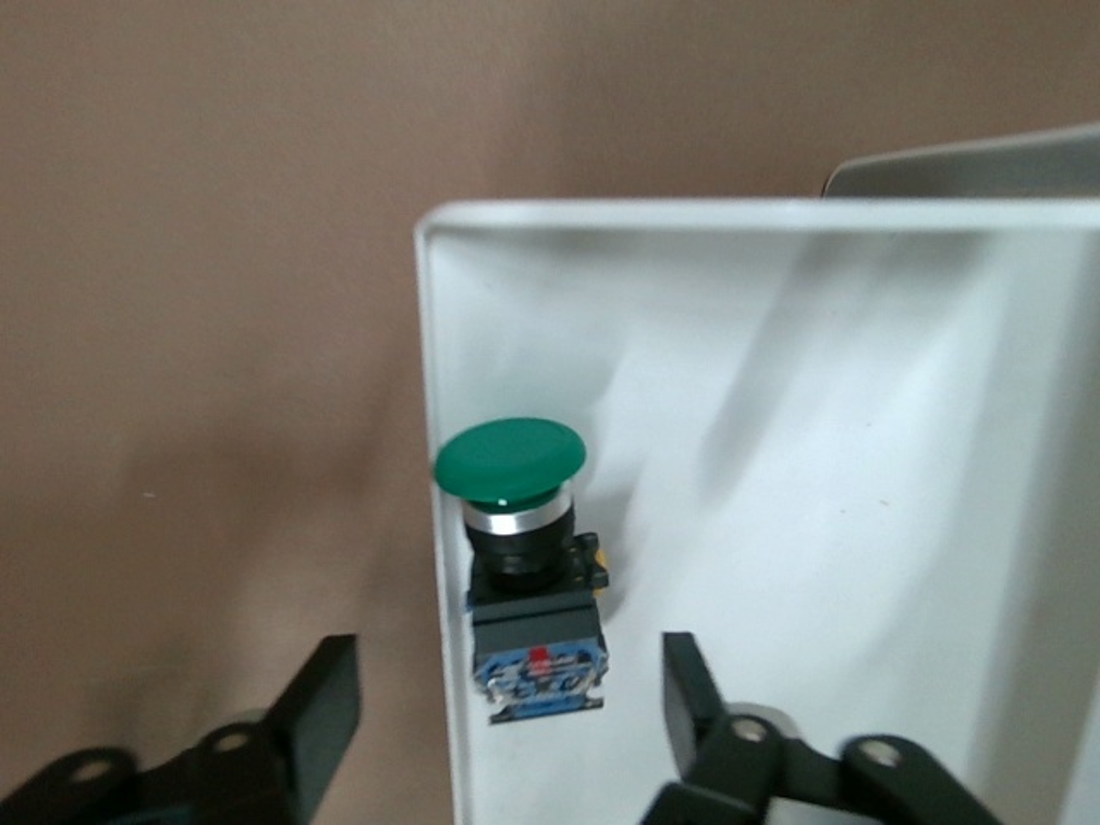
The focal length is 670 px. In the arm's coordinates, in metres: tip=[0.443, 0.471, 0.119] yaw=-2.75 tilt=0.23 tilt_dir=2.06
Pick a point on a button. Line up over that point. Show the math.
Button: pixel (516, 568)
Going straight down, the gripper lands at: (511, 624)
Offset right in the image ≈ 0.002 m
Offset up in the image ≈ 0.012 m
Image right, in the arm's axes = (cos(yaw), sin(yaw)) = (cos(-2.75), sin(-2.75)) = (-0.924, -0.382)
Image up, in the arm's axes = (-sin(yaw), cos(yaw)) = (0.382, -0.924)
Move = offset right × image right + offset up × image up = 0.002 × (-0.924, -0.382) + 0.012 × (0.382, -0.924) = (0.003, -0.012) m
Target = tip + move = (0.443, 0.471) + (0.003, -0.012) = (0.446, 0.459) m
Distance to move = √(0.003² + (-0.012)²) = 0.012 m
Lined up before the move (within 0.02 m)? 0.012 < 0.02, so yes
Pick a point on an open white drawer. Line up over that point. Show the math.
Open white drawer: pixel (824, 428)
Going straight down, the gripper lands at: (511, 624)
Offset right in the image ≈ 0.104 m
Offset up in the image ≈ 0.032 m
Image right, in the arm's axes = (cos(yaw), sin(yaw)) = (cos(-2.75), sin(-2.75)) = (-0.924, -0.382)
Image up, in the arm's axes = (-sin(yaw), cos(yaw)) = (0.382, -0.924)
Move = offset right × image right + offset up × image up = 0.104 × (-0.924, -0.382) + 0.032 × (0.382, -0.924) = (-0.084, -0.069) m
Target = tip + move = (0.443, 0.471) + (-0.084, -0.069) = (0.359, 0.402) m
Distance to move = √((-0.084)² + (-0.069)²) = 0.109 m
Lined up before the move (within 0.02 m)? 0.109 ≥ 0.02, so no
